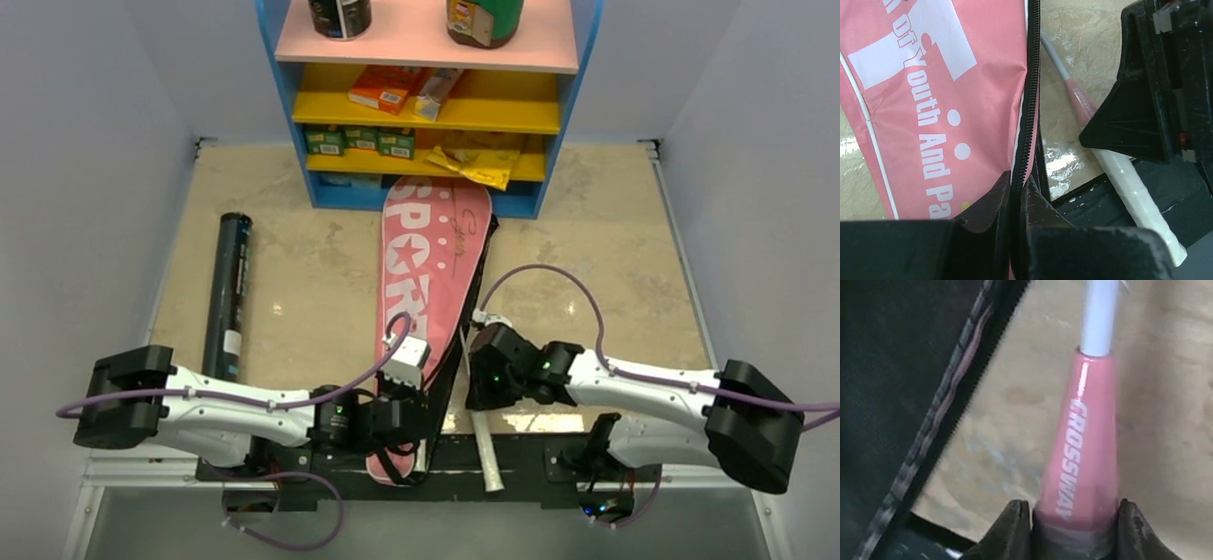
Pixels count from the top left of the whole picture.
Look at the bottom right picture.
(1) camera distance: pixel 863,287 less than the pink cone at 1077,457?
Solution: no
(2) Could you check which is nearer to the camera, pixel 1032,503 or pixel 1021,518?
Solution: Comparing pixel 1032,503 with pixel 1021,518, the nearer to the camera is pixel 1021,518.
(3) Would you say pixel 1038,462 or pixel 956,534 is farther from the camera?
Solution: Between pixel 1038,462 and pixel 956,534, the one lying at greater depth is pixel 956,534.
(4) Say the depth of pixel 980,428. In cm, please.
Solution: Relative to the camera, pixel 980,428 sits at a depth of 16.9 centimeters.
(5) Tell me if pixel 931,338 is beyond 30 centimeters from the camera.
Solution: no
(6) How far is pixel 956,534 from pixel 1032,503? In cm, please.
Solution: Pixel 956,534 and pixel 1032,503 are 4.0 centimeters apart.
